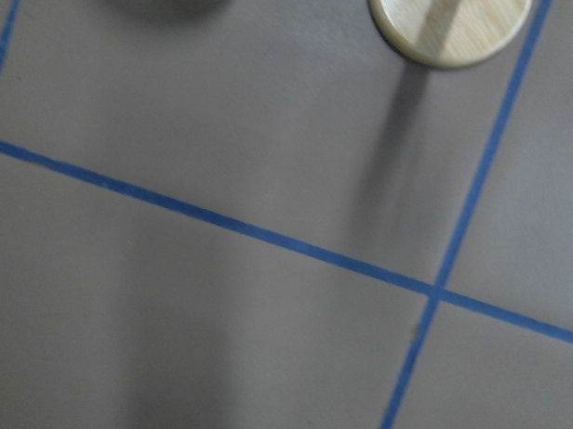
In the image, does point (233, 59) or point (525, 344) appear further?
point (525, 344)

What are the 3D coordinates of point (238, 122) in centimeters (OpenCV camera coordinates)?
(-3.9, -7.5, 34.8)

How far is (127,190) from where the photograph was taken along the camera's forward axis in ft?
1.136

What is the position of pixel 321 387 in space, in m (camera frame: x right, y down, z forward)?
(0.029, 0.146, 0.363)

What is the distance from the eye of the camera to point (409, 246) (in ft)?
1.182

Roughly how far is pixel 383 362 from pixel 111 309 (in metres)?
0.230

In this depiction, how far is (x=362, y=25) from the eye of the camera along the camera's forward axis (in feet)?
1.142

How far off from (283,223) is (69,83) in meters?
0.204

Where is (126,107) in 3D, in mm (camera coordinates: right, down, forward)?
(-128, -86, 344)

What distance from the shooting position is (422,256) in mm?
361

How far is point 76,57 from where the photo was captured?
340 mm

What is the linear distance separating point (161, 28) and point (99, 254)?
18.9cm

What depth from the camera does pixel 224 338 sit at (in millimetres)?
357

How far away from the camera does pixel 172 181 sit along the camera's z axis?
13.74 inches

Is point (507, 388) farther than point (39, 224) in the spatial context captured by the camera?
Yes

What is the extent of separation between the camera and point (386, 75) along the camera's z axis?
13.82 inches

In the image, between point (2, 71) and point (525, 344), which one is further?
point (525, 344)

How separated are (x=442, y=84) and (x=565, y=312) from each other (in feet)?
0.725

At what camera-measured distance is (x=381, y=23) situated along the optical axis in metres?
0.345

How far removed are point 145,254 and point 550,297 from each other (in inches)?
13.48

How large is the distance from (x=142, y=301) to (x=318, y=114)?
210mm
